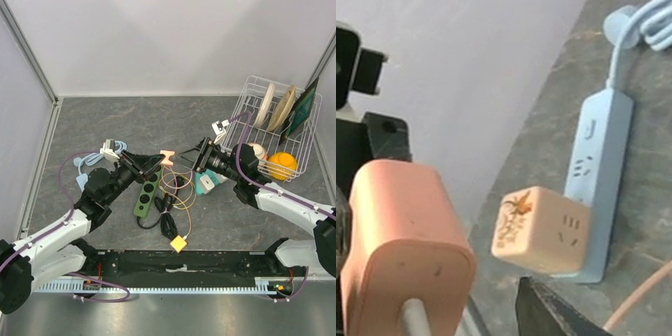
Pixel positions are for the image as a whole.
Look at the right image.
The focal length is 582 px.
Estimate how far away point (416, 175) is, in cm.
16.3
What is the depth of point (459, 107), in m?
0.743
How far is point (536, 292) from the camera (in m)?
0.129
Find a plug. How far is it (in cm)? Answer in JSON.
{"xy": [403, 259], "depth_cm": 13.7}
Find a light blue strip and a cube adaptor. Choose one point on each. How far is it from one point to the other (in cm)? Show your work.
Light blue strip: at (598, 185), depth ≈ 48.9 cm
Cube adaptor: at (543, 231), depth ≈ 45.4 cm
Difference in the image plane ≈ 6.5 cm
Depth difference = 48.9 - 45.4 = 3.5 cm
Distance = sqrt(difference in the image plane^2 + depth difference^2) = sqrt(6.5^2 + 3.5^2) = 7.4 cm
